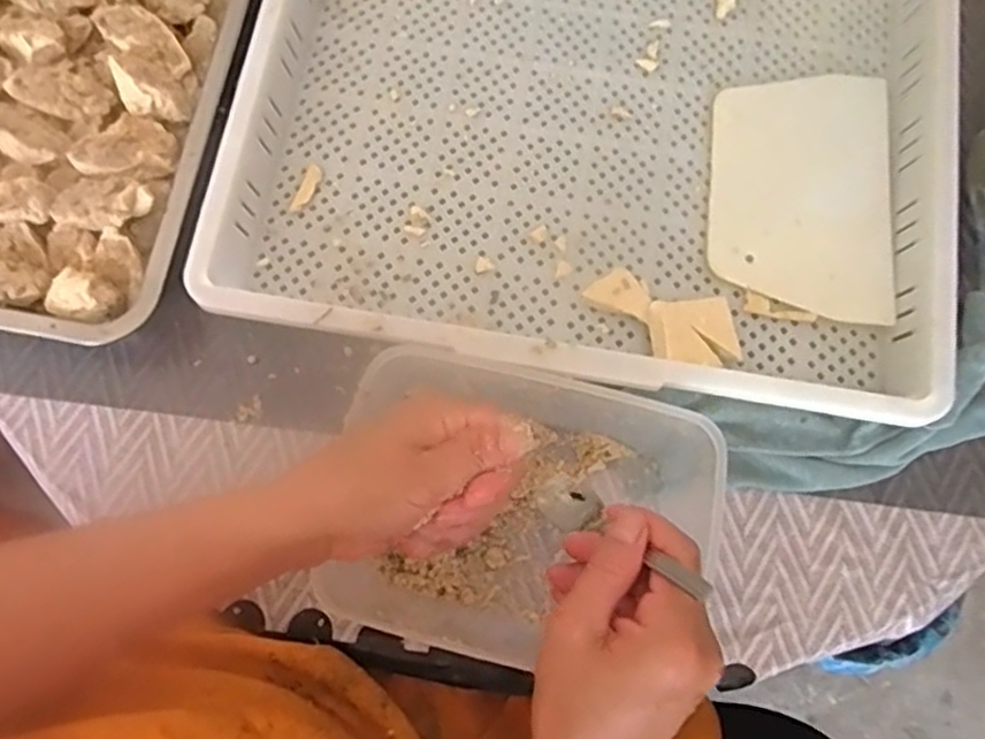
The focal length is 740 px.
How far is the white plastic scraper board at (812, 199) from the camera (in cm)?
51.1
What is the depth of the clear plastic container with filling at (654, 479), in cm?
42.5
